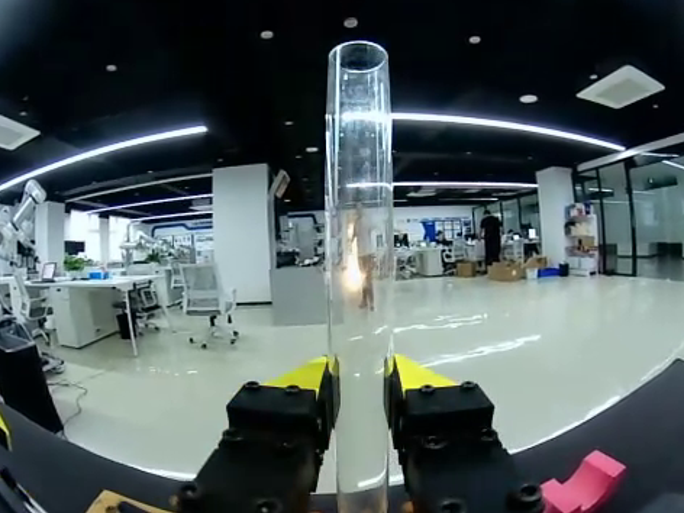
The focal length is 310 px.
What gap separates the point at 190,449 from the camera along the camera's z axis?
120.6 centimetres

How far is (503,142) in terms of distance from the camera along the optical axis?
4.40 meters

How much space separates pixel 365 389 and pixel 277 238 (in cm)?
540.9

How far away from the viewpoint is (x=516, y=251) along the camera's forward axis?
5.37m

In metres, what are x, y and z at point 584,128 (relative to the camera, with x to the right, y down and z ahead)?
(3.816, -2.049, 3.414)

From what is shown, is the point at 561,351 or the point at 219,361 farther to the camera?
the point at 219,361

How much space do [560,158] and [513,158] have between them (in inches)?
42.35

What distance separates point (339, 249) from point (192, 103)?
12.582 feet

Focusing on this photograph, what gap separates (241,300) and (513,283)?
4.71 meters

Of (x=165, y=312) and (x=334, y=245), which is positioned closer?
(x=334, y=245)

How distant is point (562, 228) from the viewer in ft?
16.31

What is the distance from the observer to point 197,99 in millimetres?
2937

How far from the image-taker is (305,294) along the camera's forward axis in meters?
3.75

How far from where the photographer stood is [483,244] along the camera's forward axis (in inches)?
212.74

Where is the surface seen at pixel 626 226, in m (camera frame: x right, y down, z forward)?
(5.296, -0.520, 3.862)

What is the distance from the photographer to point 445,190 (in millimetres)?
5338

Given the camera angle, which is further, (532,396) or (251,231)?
(251,231)
